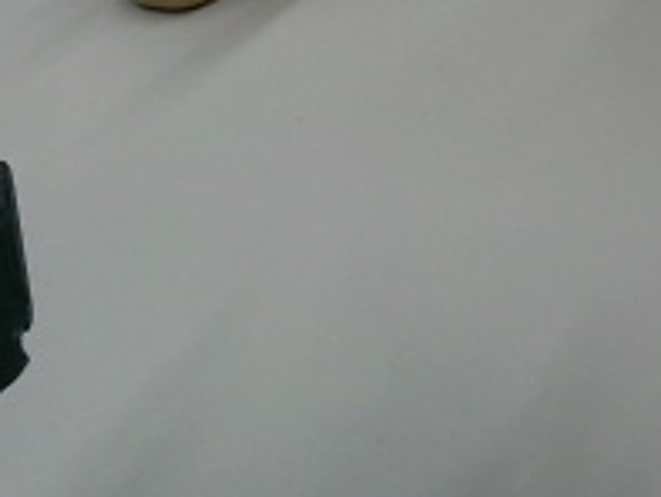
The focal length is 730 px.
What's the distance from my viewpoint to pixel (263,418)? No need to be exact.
6 in.

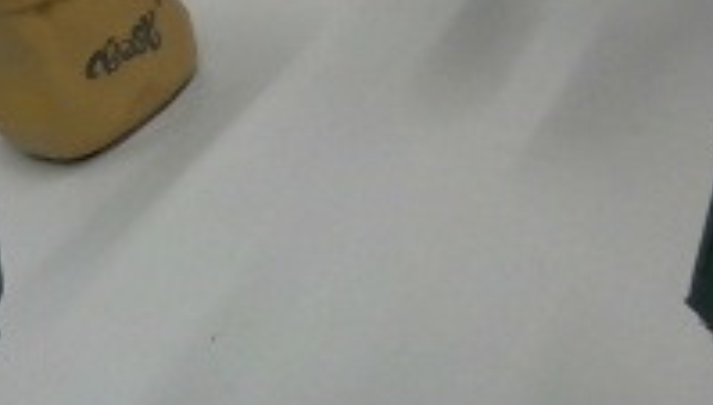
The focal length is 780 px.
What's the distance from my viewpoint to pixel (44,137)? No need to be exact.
10 in.

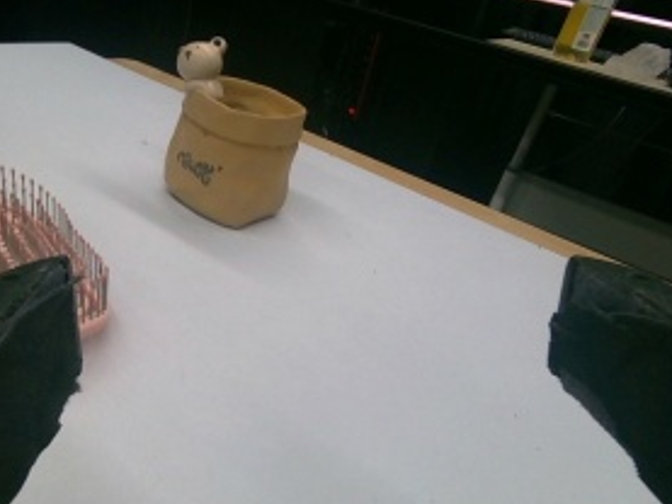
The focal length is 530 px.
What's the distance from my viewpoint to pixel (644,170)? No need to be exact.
62 in.

